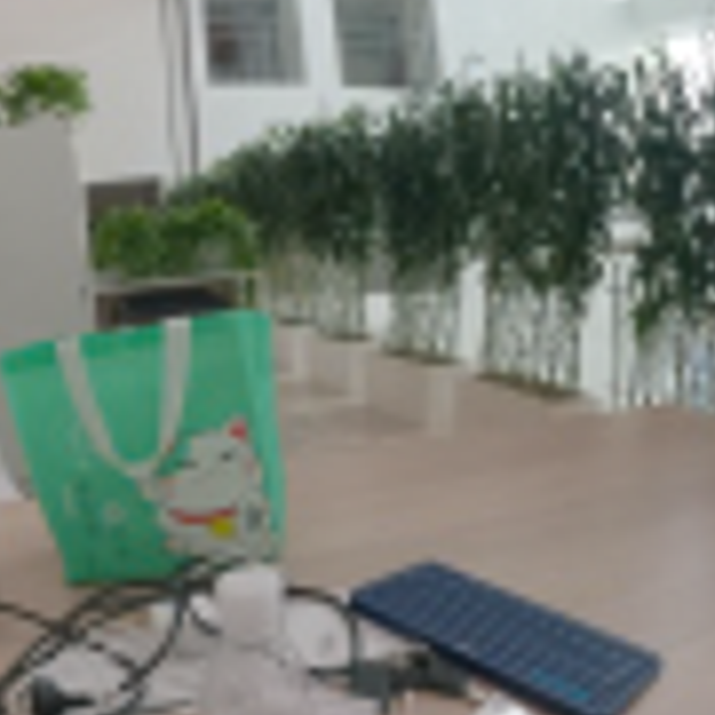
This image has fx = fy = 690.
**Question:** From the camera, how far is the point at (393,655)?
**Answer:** 51.3 cm

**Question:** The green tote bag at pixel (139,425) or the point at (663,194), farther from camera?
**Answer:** The point at (663,194)

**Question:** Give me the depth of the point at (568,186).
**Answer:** 274.0 cm

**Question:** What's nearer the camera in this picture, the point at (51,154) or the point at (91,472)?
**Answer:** The point at (91,472)

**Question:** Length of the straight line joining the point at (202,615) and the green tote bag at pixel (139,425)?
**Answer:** 18.7 cm

